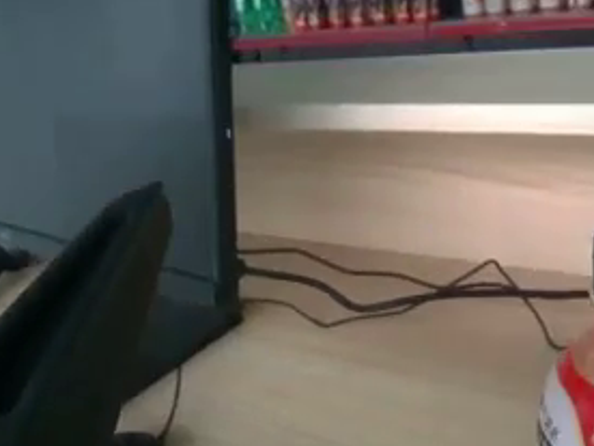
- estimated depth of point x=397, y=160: 54.1 cm
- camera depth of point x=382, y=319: 47.2 cm
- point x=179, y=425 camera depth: 42.5 cm
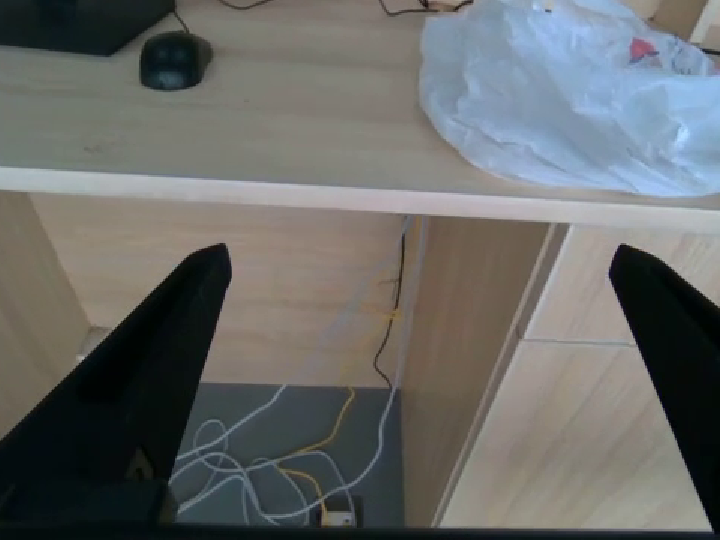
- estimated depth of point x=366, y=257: 95.7 cm
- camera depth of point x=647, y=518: 67.5 cm
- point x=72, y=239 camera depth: 95.7 cm
